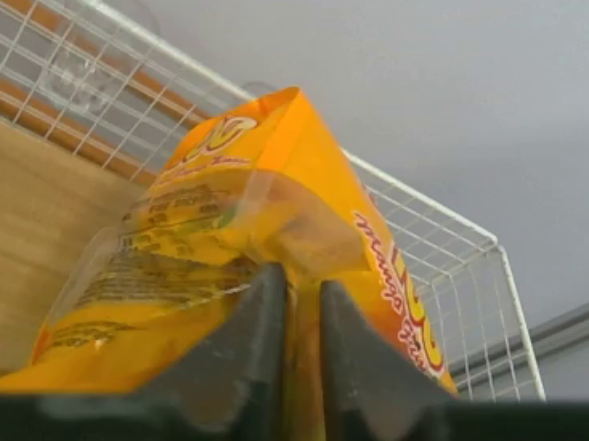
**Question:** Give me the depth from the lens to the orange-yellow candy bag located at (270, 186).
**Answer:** About 6 inches from the camera.

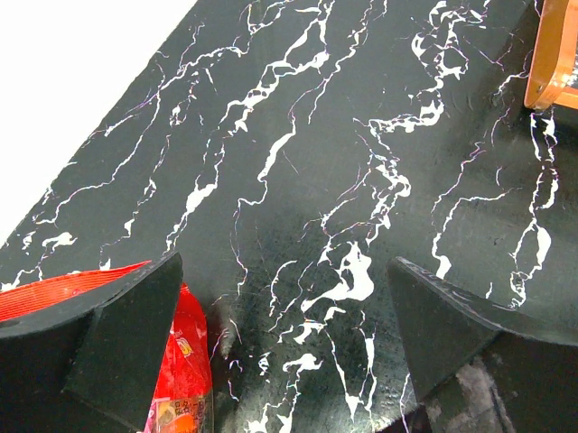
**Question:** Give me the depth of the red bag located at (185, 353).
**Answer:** About 7 inches from the camera.

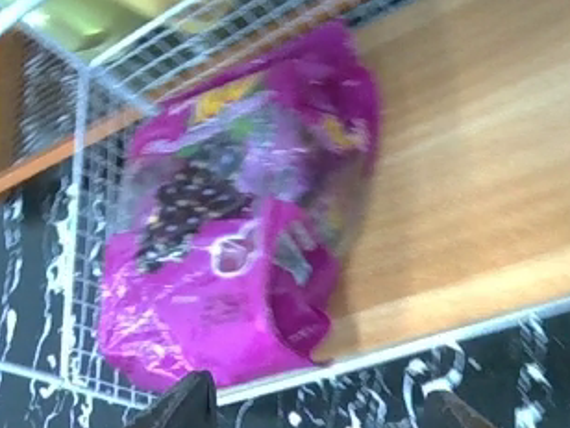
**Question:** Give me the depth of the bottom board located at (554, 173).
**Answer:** About 13 inches from the camera.

